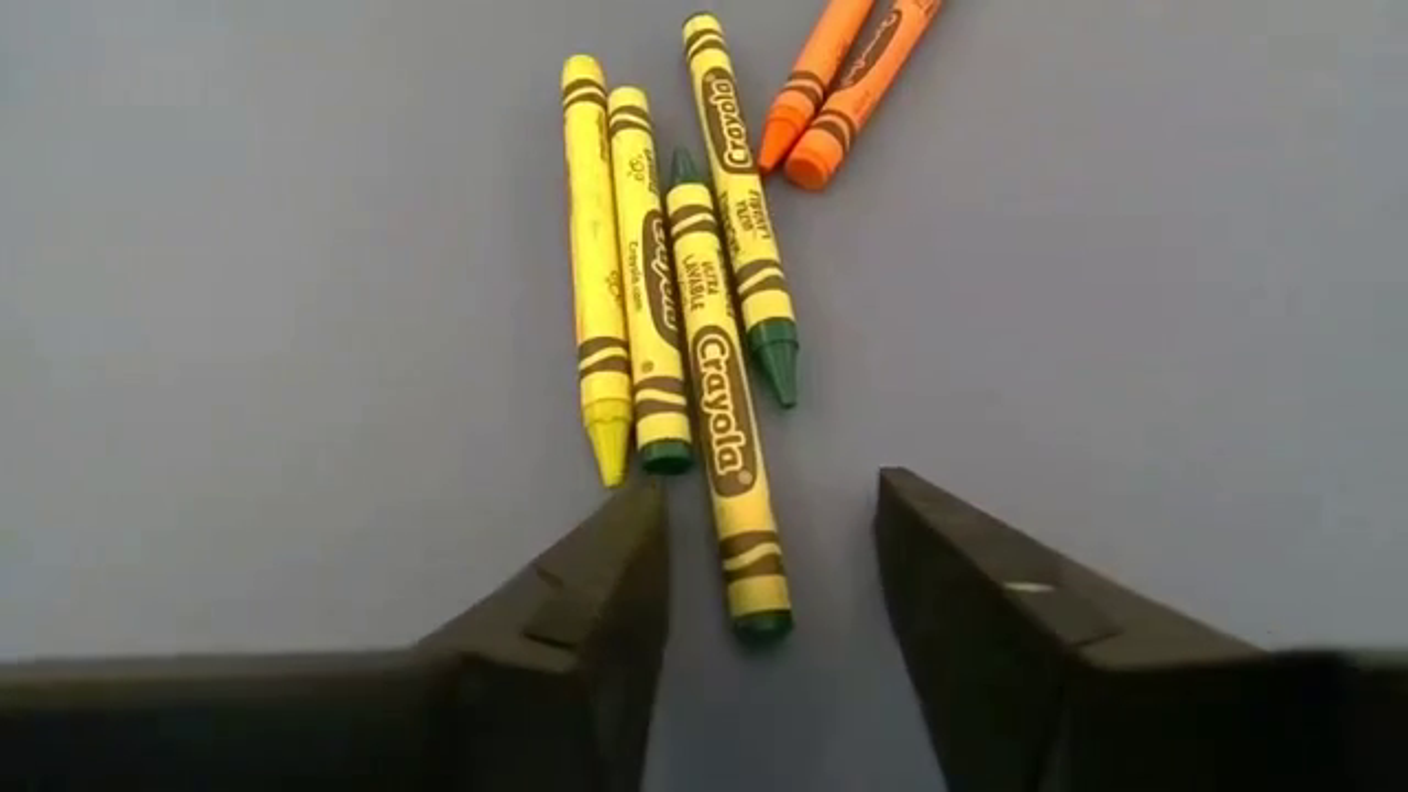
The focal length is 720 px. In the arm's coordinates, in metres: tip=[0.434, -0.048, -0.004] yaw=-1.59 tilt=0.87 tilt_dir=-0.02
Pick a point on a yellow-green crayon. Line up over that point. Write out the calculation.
Yellow-green crayon: at (731, 443)
Spot straight below the gripper: (769, 518)
Gap right in the image ≈ -0.006 m
Gap up in the image ≈ 0.009 m
Image right, in the arm's axes = (cos(yaw), sin(yaw)) = (cos(-1.59), sin(-1.59)) = (-0.019, -1.000)
Image up, in the arm's axes = (-sin(yaw), cos(yaw)) = (1.000, -0.019)
Move = gap right × image right + gap up × image up = -0.006 × (-0.019, -1.000) + 0.009 × (1.000, -0.019) = (0.009, 0.006) m
New position = tip + move = (0.434, -0.048) + (0.009, 0.006) = (0.443, -0.042) m
Distance to move = √(0.009² + 0.006²) = 0.011 m
Already lined up (within 0.02 m)? 0.011 < 0.02, so yes
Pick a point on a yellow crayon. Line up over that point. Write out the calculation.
Yellow crayon: at (652, 306)
Spot straight below the gripper: (769, 518)
Gap right in the image ≈ -0.019 m
Gap up in the image ≈ 0.033 m
Image right, in the arm's axes = (cos(yaw), sin(yaw)) = (cos(-1.59), sin(-1.59)) = (-0.019, -1.000)
Image up, in the arm's axes = (-sin(yaw), cos(yaw)) = (1.000, -0.019)
Move = gap right × image right + gap up × image up = -0.019 × (-0.019, -1.000) + 0.033 × (1.000, -0.019) = (0.033, 0.018) m
New position = tip + move = (0.434, -0.048) + (0.033, 0.018) = (0.467, -0.030) m
Distance to move = √(0.033² + 0.018²) = 0.038 m
Already lined up (within 0.02 m)? 0.038 ≥ 0.02, so no
